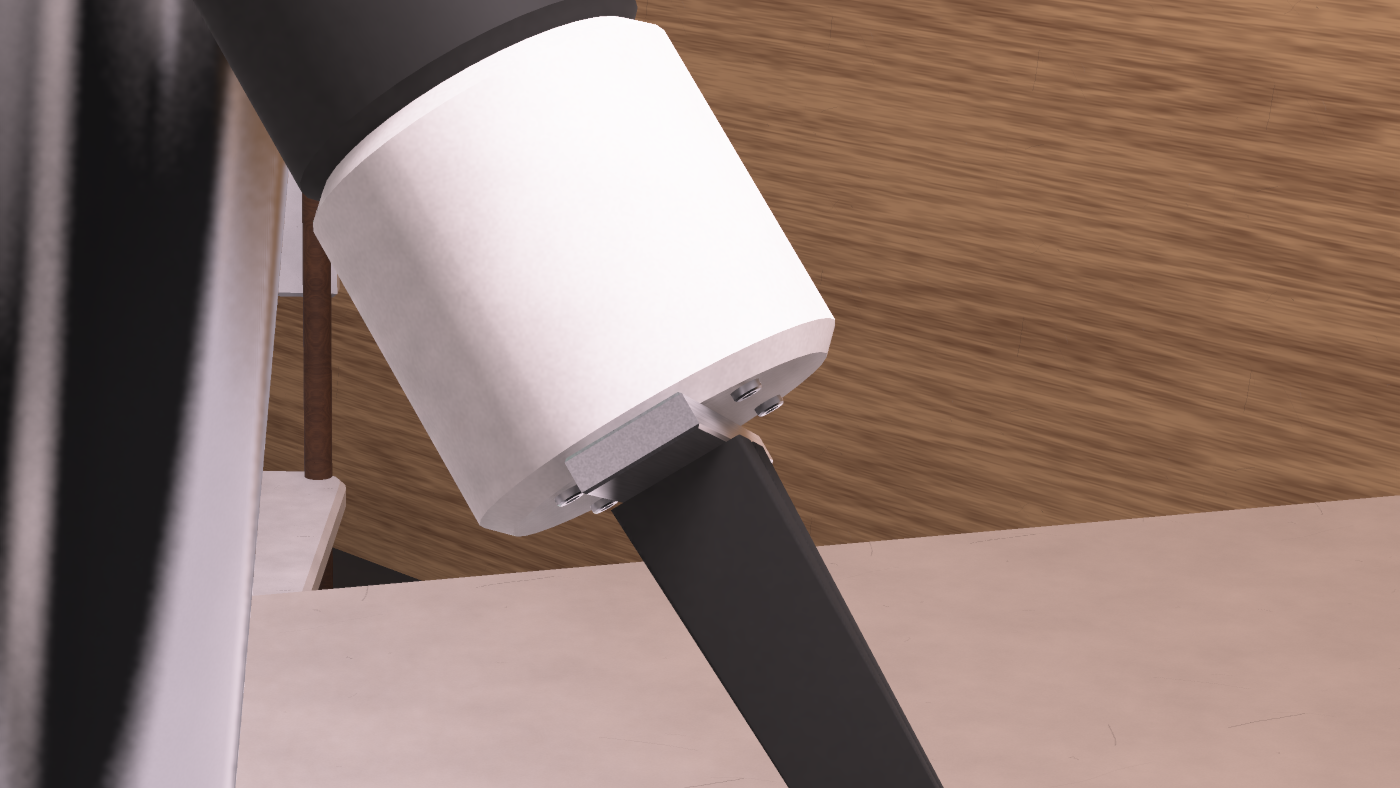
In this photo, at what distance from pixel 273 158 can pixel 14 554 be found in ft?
0.328

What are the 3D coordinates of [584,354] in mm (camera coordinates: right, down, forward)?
(-17, -6, 434)

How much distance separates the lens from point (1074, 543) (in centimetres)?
161.7

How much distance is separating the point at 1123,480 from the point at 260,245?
2.587 m

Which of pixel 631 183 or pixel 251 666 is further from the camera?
pixel 251 666

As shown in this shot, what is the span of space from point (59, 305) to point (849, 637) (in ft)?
0.713

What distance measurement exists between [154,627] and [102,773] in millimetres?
36

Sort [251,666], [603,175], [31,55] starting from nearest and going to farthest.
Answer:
[603,175]
[31,55]
[251,666]

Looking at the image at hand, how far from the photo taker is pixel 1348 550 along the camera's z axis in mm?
1618

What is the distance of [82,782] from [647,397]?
9.98 inches

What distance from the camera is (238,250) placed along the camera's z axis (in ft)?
1.994

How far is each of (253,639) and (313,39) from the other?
1.012 meters

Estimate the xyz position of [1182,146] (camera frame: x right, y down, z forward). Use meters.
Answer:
(0.502, -0.257, 3.011)

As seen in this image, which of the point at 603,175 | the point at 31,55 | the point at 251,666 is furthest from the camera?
the point at 251,666

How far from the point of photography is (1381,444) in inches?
114.38

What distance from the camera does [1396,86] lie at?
282.5 cm

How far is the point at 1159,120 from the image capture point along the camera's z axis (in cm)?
302.6

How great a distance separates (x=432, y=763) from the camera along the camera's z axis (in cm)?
128.5

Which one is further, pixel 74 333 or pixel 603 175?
pixel 74 333

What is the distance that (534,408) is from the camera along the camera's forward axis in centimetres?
43.7

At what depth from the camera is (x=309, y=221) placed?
2.830 metres

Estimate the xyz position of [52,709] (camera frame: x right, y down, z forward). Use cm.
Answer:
(-14.0, 6.8, 62.7)

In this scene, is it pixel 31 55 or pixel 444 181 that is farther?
pixel 31 55
